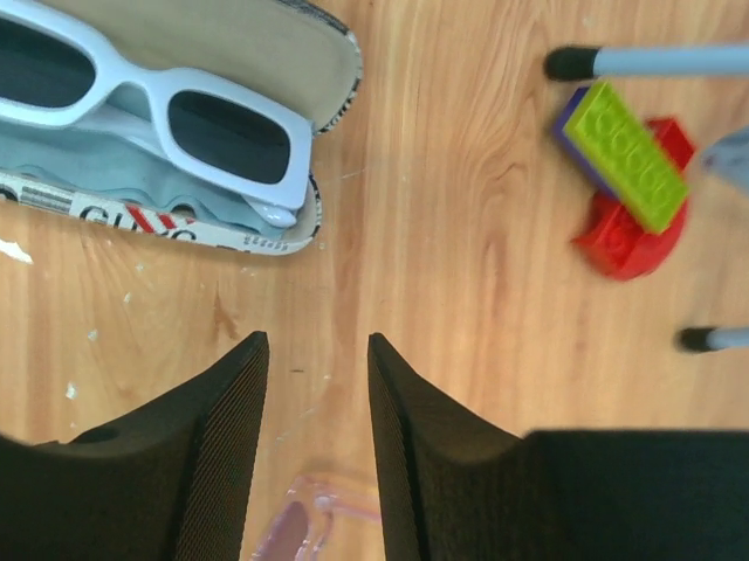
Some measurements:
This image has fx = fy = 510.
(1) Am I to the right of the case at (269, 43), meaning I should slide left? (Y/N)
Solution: Y.
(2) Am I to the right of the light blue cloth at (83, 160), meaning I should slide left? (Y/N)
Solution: Y.
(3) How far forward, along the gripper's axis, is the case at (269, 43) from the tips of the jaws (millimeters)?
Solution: Around 110 mm forward.
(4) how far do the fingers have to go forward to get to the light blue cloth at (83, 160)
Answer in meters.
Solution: About 0.070 m.
